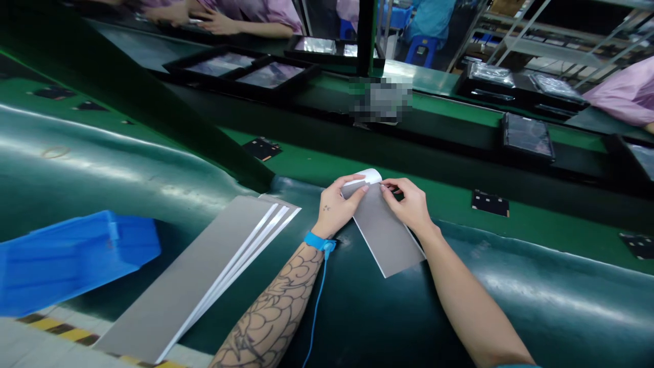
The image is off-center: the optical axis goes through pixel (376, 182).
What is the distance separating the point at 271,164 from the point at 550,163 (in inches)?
33.21

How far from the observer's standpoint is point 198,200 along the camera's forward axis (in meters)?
0.340

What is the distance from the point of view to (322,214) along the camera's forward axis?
11.07 inches

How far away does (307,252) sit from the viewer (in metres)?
0.252

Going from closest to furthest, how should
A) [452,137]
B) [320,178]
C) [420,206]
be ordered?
[420,206], [320,178], [452,137]

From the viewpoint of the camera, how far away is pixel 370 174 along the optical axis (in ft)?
1.115

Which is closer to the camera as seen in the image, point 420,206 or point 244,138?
point 420,206

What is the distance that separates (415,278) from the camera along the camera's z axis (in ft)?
0.991

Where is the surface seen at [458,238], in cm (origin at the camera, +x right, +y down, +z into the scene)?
(17.5, 15.9, 34.3)

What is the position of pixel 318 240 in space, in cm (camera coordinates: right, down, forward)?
(-9.7, 12.5, 26.2)

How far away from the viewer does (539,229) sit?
1.247 ft

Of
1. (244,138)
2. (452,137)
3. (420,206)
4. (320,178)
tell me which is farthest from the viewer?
(452,137)

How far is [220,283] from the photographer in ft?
0.861

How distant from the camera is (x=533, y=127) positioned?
1.809ft

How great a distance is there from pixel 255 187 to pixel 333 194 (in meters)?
0.167

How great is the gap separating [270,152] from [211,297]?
389 mm

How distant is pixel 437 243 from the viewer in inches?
11.23

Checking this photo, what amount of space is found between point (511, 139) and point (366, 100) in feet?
1.674

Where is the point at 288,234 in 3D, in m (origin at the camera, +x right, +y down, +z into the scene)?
(-0.182, 0.139, 0.325)

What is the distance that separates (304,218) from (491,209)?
1.467ft

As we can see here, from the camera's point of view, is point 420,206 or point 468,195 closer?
point 420,206

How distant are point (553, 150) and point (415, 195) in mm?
548
